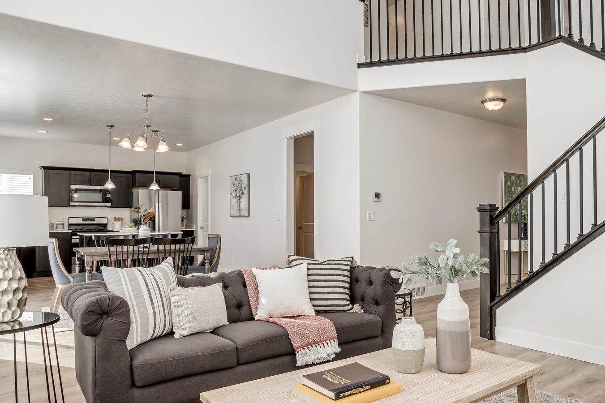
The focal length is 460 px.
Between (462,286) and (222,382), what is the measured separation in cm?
492

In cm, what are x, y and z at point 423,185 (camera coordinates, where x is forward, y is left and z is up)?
(623, -170, 22)

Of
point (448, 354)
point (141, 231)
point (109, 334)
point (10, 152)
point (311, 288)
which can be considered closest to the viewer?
point (448, 354)

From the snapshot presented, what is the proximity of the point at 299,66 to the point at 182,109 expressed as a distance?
2443 mm

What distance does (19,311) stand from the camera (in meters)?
2.53

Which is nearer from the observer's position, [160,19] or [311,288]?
[311,288]

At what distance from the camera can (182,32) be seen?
4.41m

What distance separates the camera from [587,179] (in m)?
4.13

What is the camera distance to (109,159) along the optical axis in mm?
10060

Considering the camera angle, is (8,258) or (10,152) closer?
(8,258)

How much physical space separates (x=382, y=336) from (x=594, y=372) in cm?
157

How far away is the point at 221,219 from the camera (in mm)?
8937

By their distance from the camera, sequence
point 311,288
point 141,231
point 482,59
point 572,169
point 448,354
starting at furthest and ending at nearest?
point 141,231, point 482,59, point 572,169, point 311,288, point 448,354

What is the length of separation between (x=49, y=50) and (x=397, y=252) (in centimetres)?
435

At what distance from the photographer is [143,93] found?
19.8 ft

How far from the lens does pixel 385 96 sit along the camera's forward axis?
5.81m

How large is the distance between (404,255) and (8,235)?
15.0 feet

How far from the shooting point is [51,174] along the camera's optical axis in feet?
30.8

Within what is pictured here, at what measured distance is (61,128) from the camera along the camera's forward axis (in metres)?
8.24

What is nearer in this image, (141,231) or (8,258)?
(8,258)

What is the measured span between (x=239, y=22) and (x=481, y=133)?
422 centimetres

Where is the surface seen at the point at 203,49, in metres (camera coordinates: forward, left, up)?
(4.52, 0.92, 1.44)

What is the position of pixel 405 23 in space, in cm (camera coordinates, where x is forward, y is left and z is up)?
(510, -117, 199)
